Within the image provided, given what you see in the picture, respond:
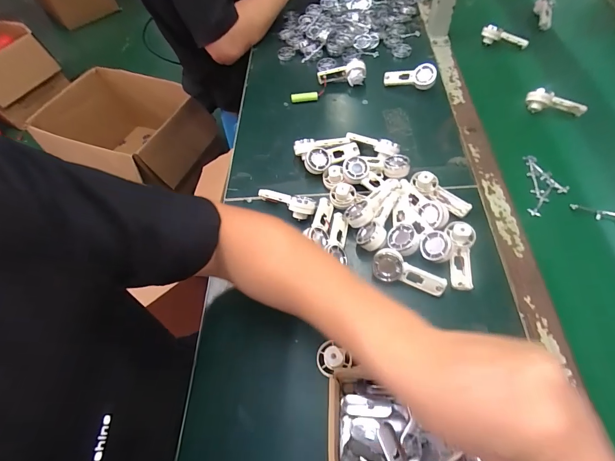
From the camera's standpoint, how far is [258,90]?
2.090 feet

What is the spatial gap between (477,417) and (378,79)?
603 millimetres

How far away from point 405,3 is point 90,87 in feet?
4.77

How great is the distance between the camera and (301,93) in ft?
1.96

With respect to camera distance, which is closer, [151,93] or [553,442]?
[553,442]

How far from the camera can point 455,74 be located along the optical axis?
609 millimetres

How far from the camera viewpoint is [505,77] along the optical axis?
2.169 ft

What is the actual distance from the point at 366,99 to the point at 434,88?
126 millimetres

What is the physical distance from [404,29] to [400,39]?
0.150ft

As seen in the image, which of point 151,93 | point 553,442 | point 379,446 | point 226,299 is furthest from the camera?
point 151,93

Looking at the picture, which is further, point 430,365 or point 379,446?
point 379,446

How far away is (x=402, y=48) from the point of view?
0.65 metres

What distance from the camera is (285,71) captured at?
665 mm

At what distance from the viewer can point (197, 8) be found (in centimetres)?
62.0

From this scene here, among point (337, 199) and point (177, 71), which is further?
point (177, 71)

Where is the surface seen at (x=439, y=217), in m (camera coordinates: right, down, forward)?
(0.180, -0.018, 0.421)

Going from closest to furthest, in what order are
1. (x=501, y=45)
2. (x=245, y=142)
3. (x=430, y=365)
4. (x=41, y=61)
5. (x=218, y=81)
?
(x=430, y=365) → (x=245, y=142) → (x=501, y=45) → (x=218, y=81) → (x=41, y=61)

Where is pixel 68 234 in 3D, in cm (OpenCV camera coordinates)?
(-16.2, 0.2, 22.3)

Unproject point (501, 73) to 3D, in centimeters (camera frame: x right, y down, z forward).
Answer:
(42.4, -34.3, 66.5)

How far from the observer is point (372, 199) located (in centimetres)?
45.2

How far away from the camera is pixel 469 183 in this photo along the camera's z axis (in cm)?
48.0

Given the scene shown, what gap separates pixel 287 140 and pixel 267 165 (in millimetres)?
55

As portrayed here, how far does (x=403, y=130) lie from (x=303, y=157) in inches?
7.29
